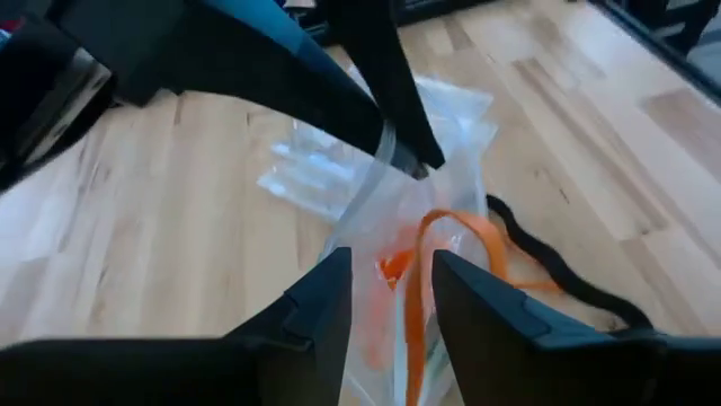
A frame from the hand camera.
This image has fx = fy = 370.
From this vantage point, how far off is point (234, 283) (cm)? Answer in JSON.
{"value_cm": 28.3}
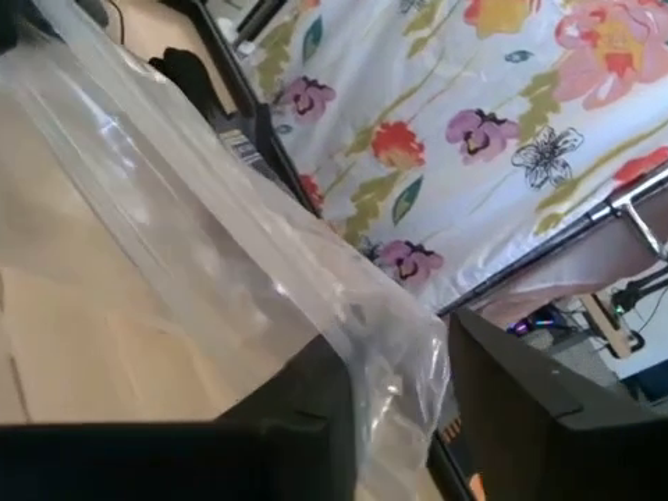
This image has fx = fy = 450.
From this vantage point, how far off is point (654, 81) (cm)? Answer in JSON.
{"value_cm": 91.3}
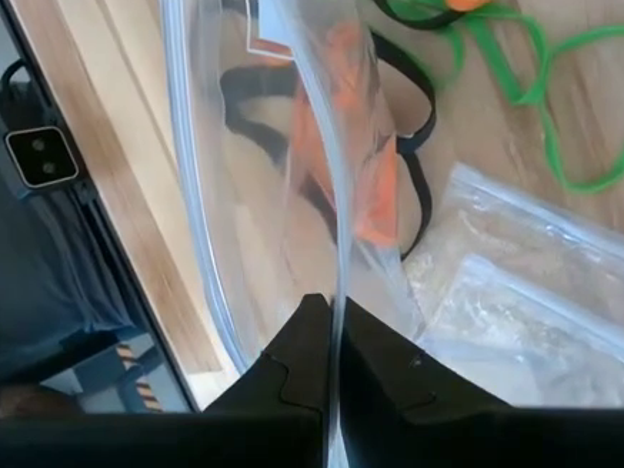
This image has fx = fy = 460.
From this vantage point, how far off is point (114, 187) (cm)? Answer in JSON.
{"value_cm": 35.8}
